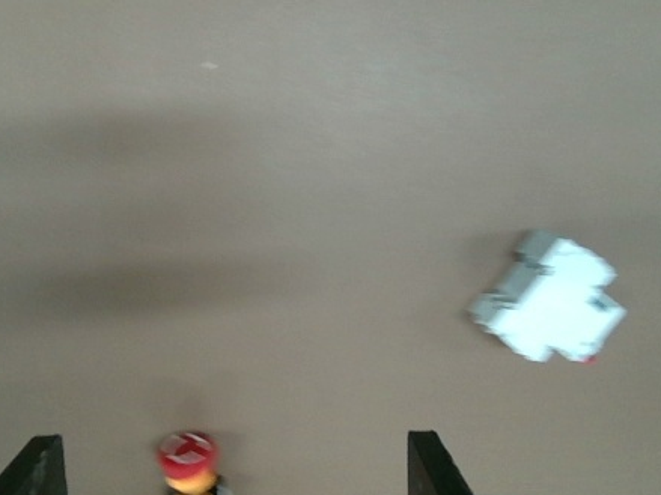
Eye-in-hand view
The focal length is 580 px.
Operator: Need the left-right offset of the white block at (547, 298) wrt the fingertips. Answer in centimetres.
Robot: right 18.7 cm
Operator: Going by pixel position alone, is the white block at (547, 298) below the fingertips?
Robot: no
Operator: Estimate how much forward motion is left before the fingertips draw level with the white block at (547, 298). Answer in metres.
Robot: 0.206 m
